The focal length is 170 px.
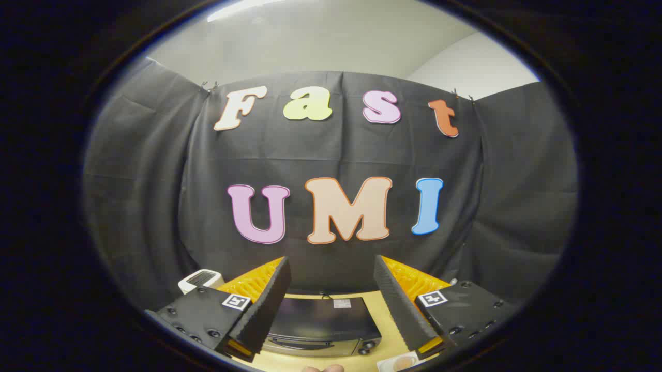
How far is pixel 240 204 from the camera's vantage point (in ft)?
2.184

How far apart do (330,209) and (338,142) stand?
32.2 centimetres

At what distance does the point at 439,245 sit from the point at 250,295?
914mm

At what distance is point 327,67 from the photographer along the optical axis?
93.8cm

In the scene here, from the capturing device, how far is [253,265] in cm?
66.0

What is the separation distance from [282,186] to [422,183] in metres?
0.626

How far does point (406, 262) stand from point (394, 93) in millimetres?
1015

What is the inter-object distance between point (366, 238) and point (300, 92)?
0.866 metres

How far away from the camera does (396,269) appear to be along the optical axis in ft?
0.350

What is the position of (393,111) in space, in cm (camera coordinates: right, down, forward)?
(29.4, -46.8, 72.7)

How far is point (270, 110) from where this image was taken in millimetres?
691

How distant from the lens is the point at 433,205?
2.362ft

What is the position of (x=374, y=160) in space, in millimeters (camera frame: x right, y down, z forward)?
(171, -159, 702)

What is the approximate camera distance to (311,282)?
0.678 metres

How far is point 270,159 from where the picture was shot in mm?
678

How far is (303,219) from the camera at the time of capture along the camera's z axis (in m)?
0.678

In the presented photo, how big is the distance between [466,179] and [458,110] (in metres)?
0.547

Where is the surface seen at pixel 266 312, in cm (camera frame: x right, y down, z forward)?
(-3.9, 7.7, 6.6)
